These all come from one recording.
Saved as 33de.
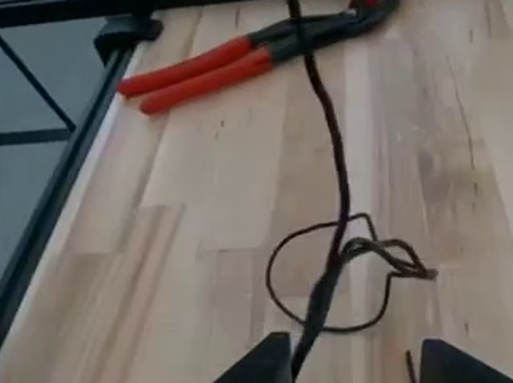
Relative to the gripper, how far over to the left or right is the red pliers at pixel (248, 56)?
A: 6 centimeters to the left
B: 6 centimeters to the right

A

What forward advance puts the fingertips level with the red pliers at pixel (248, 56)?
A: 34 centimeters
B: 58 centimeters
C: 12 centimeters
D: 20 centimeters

A

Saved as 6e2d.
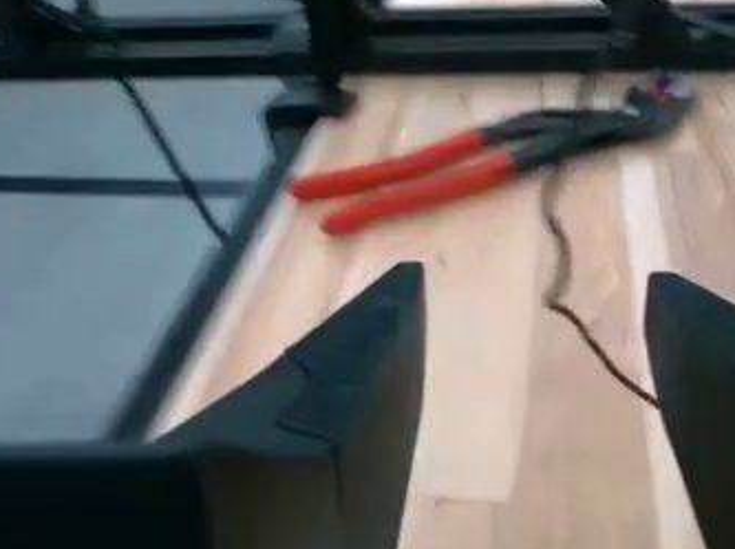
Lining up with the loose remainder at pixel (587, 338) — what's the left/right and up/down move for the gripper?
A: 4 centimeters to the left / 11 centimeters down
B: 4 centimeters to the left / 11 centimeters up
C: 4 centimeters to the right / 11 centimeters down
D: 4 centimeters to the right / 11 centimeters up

C

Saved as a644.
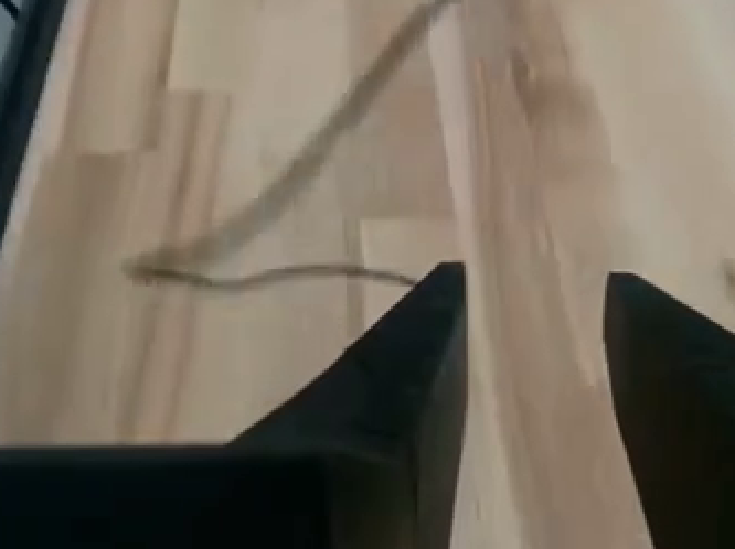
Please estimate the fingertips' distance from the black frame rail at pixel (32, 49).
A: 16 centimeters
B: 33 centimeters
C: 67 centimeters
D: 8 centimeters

B

